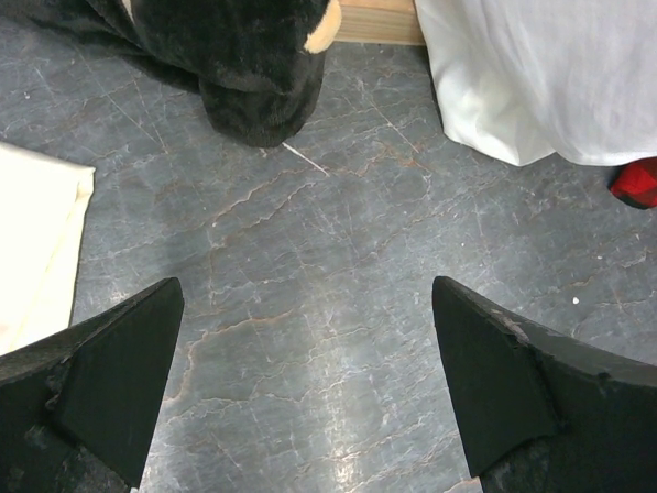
how far left or right do the fingers have to go to be in line with the cream cloth located at <20, 200>
A) left: 194 millimeters
B) right: 194 millimeters
=> A
What's the forward offset of the cream cloth located at <20, 200> from the fingertips along the tool axis?
A) 248 millimeters
B) 119 millimeters
=> B
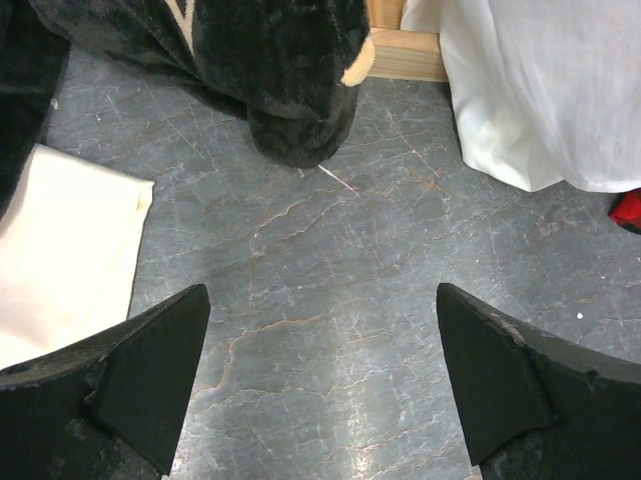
how far left or right do the fingers have to go to be in line with the cream cloth located at <72, 222>
A) right: 192 millimeters
B) left: 192 millimeters
=> B
What's the forward offset of the cream cloth located at <72, 222> from the fingertips along the tool axis?
A) 121 millimeters
B) 263 millimeters
=> A
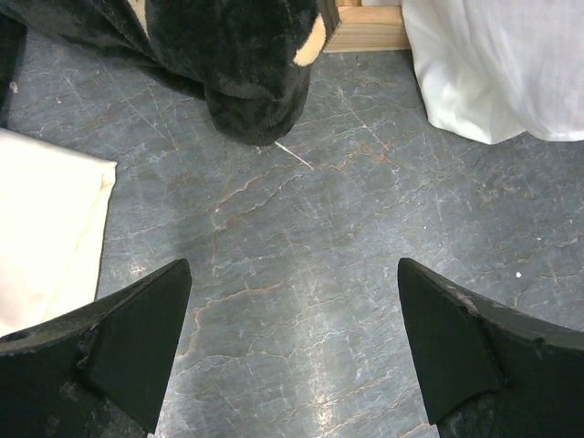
how far left or right do the fingers have to go to be in line with the cream cloth located at <56, 189>
A) left: 192 millimeters
B) right: 192 millimeters
=> A
What's the forward offset of the cream cloth located at <56, 189> from the fingertips along the tool axis?
A) 121 millimeters
B) 200 millimeters
=> A
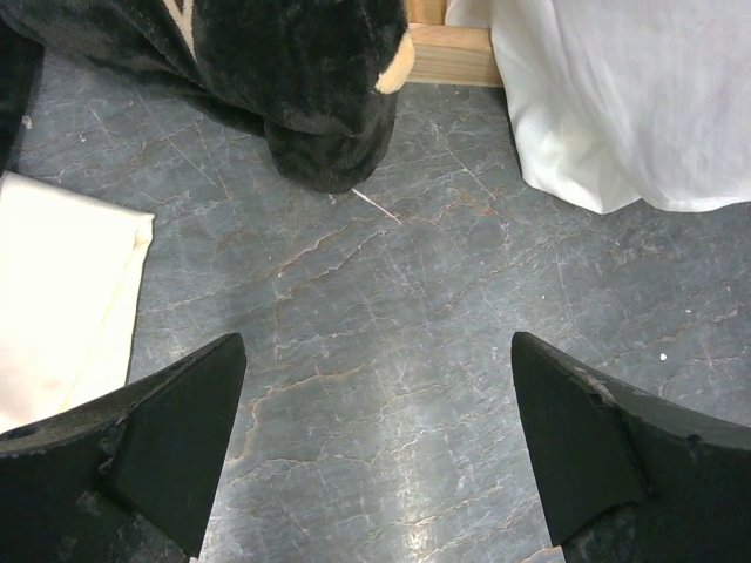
how far left or right do the fingers have to go to be in line with the cream cloth located at <74, 249>
A) left: 194 millimeters
B) right: 194 millimeters
=> A
What's the forward offset of the cream cloth located at <74, 249> from the fingertips along the tool axis?
A) 437 millimeters
B) 285 millimeters
C) 122 millimeters
D) 187 millimeters
=> C
